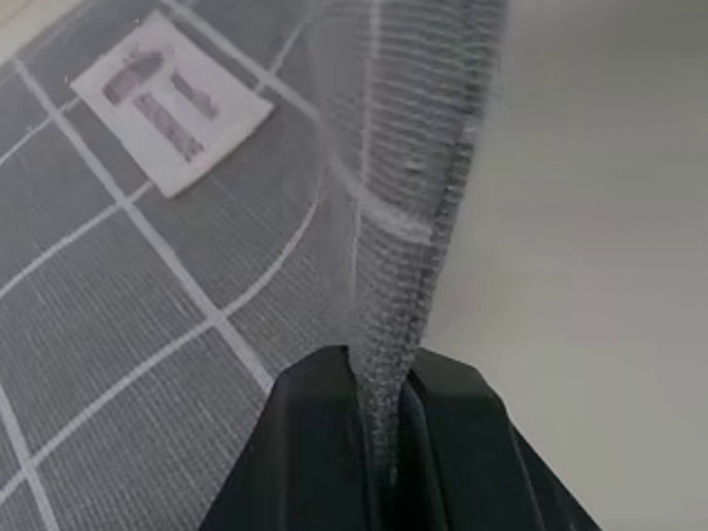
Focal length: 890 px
Query: What's the depth to the fabric @ 429,175? Use m. Leave out the unit.
Result: 0.079
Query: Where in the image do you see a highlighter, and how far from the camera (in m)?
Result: No highlighter in view.
Query: Which is closest to the camera between the surface at 523,482 and the surface at 110,525?
Result: surface at 523,482
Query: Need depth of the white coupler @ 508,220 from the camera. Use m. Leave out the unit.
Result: White coupler not visible.
